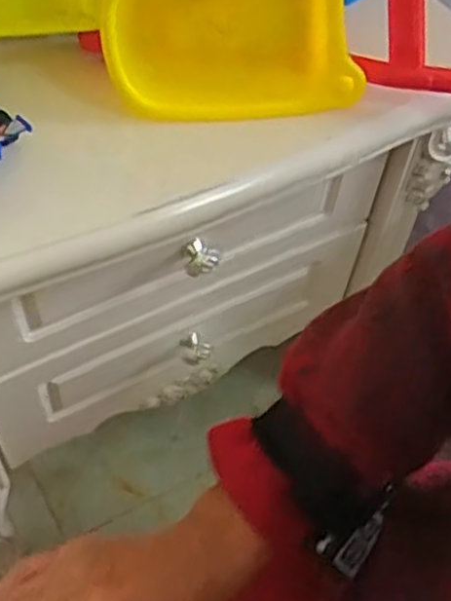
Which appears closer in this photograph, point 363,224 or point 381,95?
point 381,95

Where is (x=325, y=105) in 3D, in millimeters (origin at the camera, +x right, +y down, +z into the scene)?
(74, -144, 536)

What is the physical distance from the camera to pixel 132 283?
614 mm

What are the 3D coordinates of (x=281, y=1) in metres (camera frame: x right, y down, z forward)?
(0.039, -0.211, 0.506)

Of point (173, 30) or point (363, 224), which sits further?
point (363, 224)

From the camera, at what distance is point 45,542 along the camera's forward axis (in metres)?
0.898

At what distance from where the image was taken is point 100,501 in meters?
0.980

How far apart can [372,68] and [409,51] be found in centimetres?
2.8

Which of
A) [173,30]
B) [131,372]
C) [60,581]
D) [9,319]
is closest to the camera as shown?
[60,581]

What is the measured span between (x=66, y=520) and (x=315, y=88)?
25.59 inches

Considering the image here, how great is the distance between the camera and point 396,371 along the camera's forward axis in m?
0.374

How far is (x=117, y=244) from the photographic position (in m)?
0.474

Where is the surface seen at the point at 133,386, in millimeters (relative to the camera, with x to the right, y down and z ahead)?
(-95, 87, 761)

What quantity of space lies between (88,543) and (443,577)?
17.5 centimetres

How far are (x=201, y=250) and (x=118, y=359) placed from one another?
163 millimetres

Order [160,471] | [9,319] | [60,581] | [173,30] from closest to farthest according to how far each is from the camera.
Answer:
[60,581] → [173,30] → [9,319] → [160,471]

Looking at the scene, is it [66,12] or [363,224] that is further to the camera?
[363,224]

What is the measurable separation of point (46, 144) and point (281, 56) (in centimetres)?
18.5

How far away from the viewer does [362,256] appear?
772 mm

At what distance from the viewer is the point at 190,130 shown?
52.4cm

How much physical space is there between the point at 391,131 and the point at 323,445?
0.270 metres

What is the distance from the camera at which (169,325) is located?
2.306ft

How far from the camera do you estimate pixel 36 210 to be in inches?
18.52
